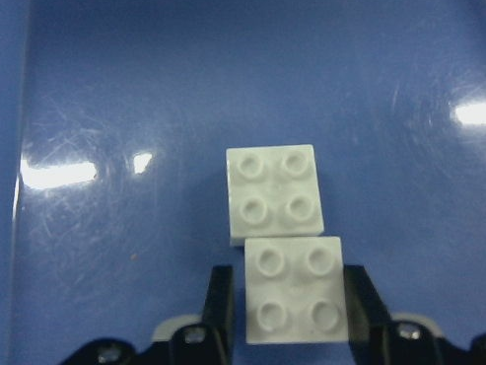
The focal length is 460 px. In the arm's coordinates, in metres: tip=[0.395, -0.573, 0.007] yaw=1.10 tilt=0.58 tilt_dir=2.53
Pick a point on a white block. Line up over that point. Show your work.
White block: pixel (295, 285)
Going straight down, the gripper lands at: (288, 293)
Error right in the picture: about 0.001 m
Error up in the picture: about 0.000 m
Picture right, in the arm's axes = (cos(yaw), sin(yaw)) = (cos(1.10), sin(1.10)) = (0.454, 0.891)
Picture up, in the arm's axes = (-sin(yaw), cos(yaw)) = (-0.891, 0.454)
Move = error right * picture right + error up * picture up = 0.001 * (0.454, 0.891) + 0.000 * (-0.891, 0.454) = (0.000, 0.001) m
Goal = tip + move = (0.395, -0.573) + (0.000, 0.001) = (0.395, -0.572) m
Length of the move = sqrt(0.000^2 + 0.001^2) = 0.001 m
Lined up before the move (within 0.02 m)? 0.001 < 0.02, so yes
